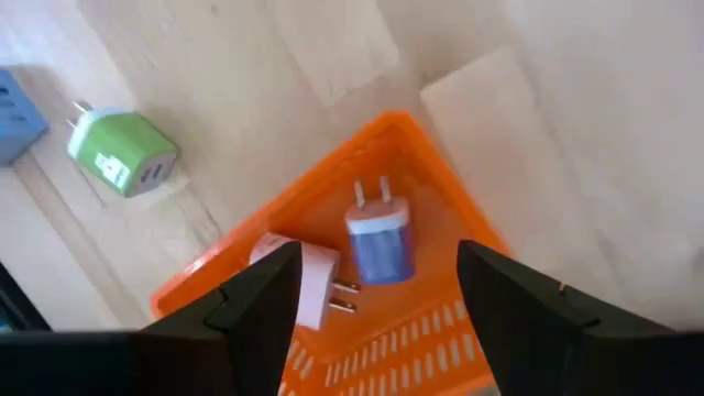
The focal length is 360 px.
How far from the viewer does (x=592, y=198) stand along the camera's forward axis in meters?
0.17

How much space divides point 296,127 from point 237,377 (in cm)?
14.5

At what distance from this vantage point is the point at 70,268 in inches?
9.91

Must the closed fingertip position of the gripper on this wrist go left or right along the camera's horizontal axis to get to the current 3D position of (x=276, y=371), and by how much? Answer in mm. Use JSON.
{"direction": "left", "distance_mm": 28}

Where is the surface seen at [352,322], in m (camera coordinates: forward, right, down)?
(0.214, 0.001, 0.076)

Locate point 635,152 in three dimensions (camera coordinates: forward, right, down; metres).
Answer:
(0.159, 0.128, -0.020)

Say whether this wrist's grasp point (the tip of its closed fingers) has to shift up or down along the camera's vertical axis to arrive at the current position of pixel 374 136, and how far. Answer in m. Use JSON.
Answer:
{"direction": "up", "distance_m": 0.039}

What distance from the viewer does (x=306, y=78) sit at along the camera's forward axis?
180mm

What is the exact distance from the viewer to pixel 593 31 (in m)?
0.15

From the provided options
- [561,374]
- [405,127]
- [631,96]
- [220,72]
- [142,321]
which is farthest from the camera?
[142,321]

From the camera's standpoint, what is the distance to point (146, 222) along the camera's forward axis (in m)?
0.23

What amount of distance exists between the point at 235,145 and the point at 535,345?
6.82 inches

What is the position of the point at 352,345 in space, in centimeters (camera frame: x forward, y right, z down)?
(21.9, 0.1, 9.2)

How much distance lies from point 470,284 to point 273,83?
140 mm

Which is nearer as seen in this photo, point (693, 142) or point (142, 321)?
point (693, 142)

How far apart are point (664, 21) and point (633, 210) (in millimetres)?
81

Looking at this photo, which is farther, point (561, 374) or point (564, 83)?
point (564, 83)

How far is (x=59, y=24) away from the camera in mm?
200

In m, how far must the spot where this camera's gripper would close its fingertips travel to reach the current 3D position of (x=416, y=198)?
0.08

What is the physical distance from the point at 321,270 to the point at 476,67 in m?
0.12

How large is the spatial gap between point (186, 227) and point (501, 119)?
0.19 m

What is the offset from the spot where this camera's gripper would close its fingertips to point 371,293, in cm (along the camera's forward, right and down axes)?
(9.7, 0.1, 3.7)

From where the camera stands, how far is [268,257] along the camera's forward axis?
3.60 inches

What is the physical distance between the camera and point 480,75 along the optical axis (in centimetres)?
16.3

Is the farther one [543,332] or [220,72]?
[220,72]

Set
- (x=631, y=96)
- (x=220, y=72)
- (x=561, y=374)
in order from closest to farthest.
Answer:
(x=561, y=374), (x=631, y=96), (x=220, y=72)

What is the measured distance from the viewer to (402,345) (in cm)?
19.2
